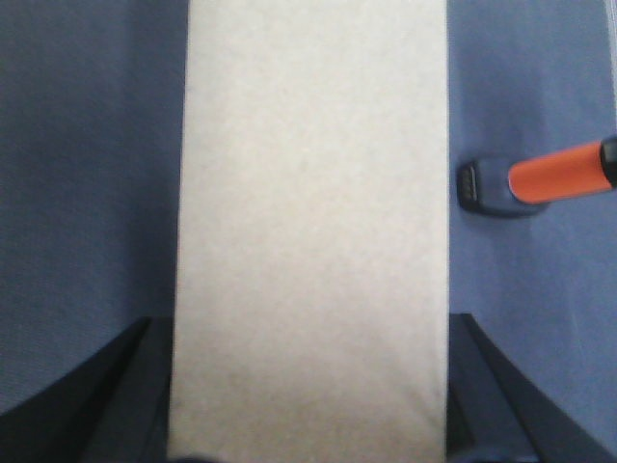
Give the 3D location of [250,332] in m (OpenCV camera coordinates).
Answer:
(-0.009, 0.023, 0.088)

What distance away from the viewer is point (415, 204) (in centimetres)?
9.4

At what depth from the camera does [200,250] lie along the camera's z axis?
92mm

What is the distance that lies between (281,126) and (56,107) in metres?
0.221

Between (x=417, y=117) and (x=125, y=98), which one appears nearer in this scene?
(x=417, y=117)

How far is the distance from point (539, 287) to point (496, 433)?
15.18 inches

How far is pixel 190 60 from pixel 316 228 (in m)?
0.044

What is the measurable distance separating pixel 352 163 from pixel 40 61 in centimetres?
24.2

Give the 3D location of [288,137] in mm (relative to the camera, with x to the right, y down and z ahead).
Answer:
(-2, -14, 93)

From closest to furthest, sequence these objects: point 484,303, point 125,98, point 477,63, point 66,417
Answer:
point 66,417, point 125,98, point 484,303, point 477,63

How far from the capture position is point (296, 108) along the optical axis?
0.094 metres

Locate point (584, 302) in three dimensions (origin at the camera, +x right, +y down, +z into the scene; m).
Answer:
(0.260, 0.084, 0.440)

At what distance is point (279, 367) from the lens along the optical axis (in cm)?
8.7

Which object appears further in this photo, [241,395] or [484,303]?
[484,303]

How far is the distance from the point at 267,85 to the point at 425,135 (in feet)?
0.110

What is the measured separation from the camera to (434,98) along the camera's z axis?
0.099m

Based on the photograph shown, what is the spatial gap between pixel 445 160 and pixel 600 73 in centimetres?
54.7

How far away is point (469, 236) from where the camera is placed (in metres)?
0.386

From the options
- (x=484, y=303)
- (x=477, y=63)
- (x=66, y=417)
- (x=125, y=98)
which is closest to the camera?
(x=66, y=417)

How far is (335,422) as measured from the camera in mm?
86

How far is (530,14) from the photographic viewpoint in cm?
49.1

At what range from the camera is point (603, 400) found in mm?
425
